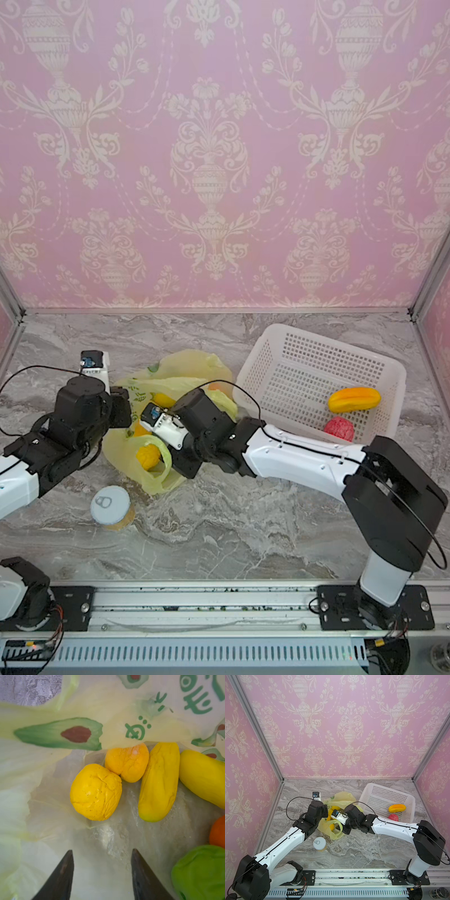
pointing at the green fruit seen at (212, 873): required horizontal and vertical move
Report lengths in mm. A rough figure will do. Tell me briefly.

115 millimetres right and 47 millimetres down should do it.

What's the remaining forward stroke to the green fruit seen at (212, 873), in mm? A rough figure will do. Tell me briefly.

I'd say 14 millimetres.

